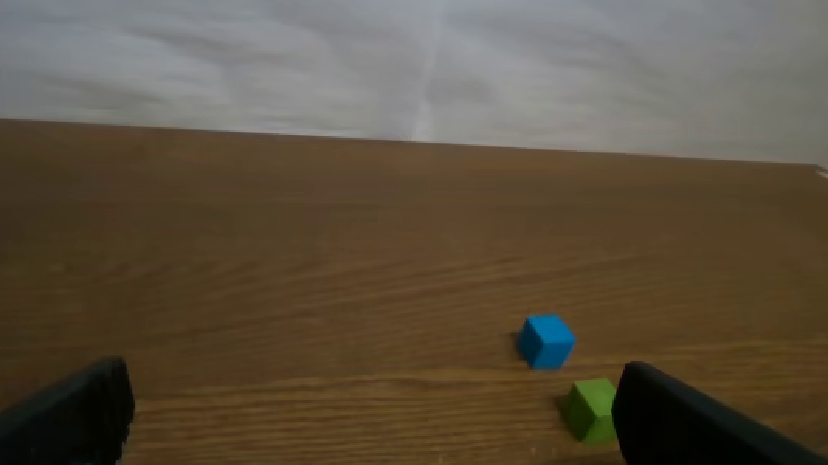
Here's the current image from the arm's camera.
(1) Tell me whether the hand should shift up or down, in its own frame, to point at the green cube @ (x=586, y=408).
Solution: It's down in the gripper's frame.
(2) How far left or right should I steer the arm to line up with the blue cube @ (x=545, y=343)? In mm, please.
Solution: Just about 110 mm to the right.
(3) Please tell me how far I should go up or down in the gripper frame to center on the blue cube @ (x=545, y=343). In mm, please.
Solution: Go 166 mm down.
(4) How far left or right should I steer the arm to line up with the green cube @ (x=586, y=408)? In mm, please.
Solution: Just about 126 mm to the right.
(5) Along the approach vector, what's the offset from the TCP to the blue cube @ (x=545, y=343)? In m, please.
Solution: Looks like 0.206 m.
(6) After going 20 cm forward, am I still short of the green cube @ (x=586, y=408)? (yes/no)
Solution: No.
